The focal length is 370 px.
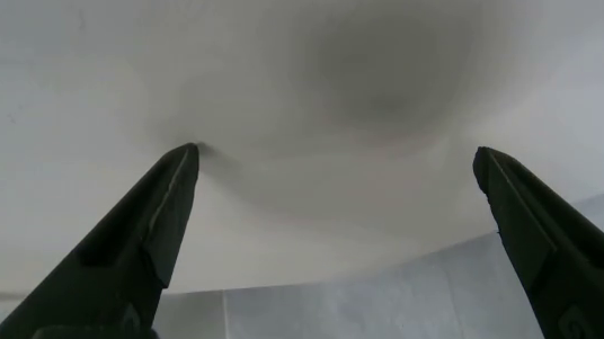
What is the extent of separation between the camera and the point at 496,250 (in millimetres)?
553

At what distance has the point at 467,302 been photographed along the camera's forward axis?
1.858ft

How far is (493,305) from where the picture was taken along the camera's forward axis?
543mm

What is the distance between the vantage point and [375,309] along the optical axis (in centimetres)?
66.3

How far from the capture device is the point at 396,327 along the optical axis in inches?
24.90

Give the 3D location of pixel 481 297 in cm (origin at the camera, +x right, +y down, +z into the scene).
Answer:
(27.4, 19.6, 55.5)

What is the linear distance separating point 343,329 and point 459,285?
239 mm

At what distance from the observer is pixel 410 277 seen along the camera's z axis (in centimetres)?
63.5

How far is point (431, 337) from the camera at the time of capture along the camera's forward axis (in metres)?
0.592

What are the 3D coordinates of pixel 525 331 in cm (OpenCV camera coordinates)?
(31.5, 22.9, 51.0)

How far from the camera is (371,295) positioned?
0.672 m

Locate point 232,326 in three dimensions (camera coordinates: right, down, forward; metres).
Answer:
(-0.156, 0.355, 0.842)

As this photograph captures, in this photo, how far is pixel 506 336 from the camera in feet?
1.716
